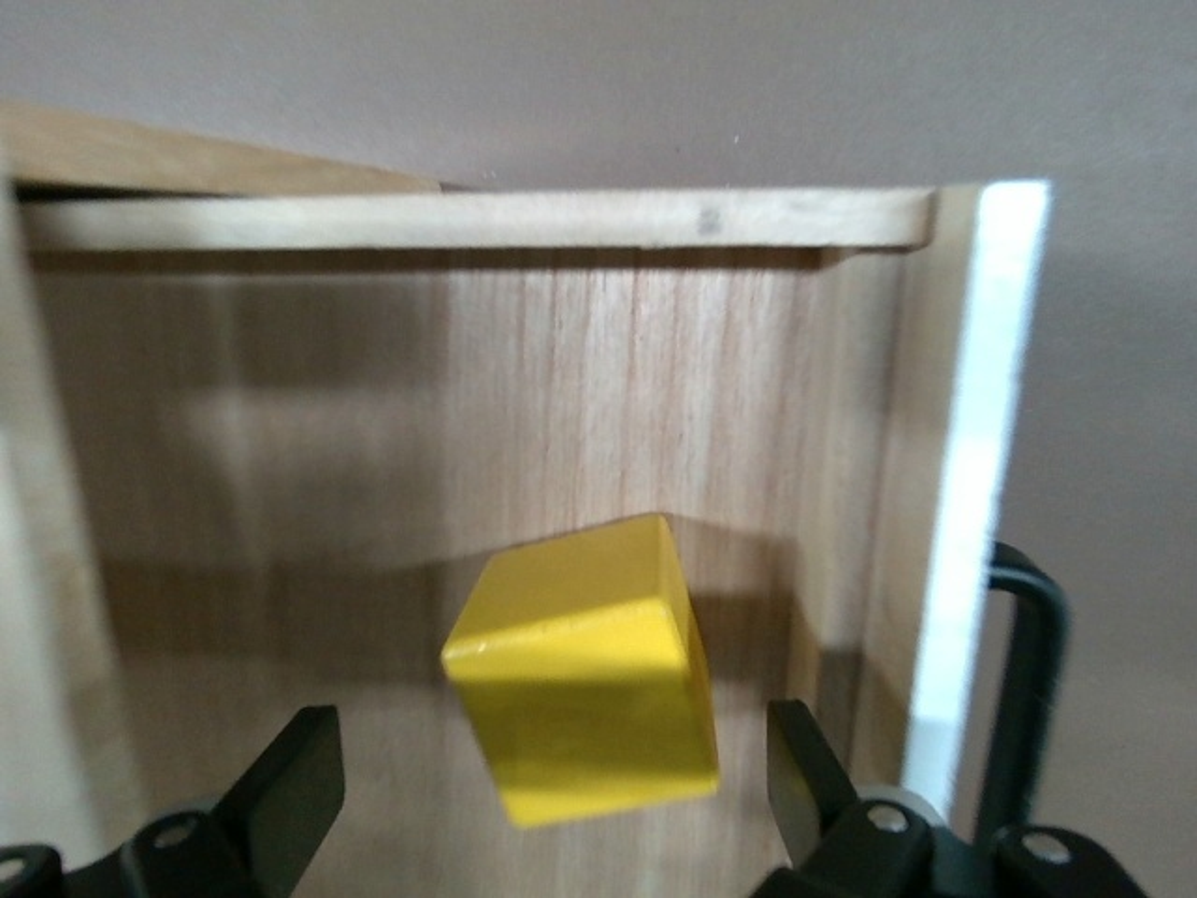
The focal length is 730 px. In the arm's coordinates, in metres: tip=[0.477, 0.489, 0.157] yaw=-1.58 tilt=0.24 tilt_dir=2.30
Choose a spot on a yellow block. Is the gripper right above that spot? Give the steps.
Yellow block: at (575, 663)
Where the gripper would land: (555, 715)
Gap right in the picture ≈ 0.007 m
Gap up in the picture ≈ 0.018 m
Picture right, in the arm's axes = (cos(yaw), sin(yaw)) = (cos(-1.58), sin(-1.58)) = (-0.009, -1.000)
Picture up, in the arm's axes = (-sin(yaw), cos(yaw)) = (1.000, -0.009)
Move = gap right · picture right + gap up · picture up = 0.007 · (-0.009, -1.000) + 0.018 · (1.000, -0.009) = (0.018, -0.007) m
Target = tip + move = (0.477, 0.489) + (0.018, -0.007) = (0.495, 0.482) m
Length of the move = √(0.018² + (-0.007)²) = 0.019 m
Lined up (within 0.02 m)? 0.019 < 0.02, so yes
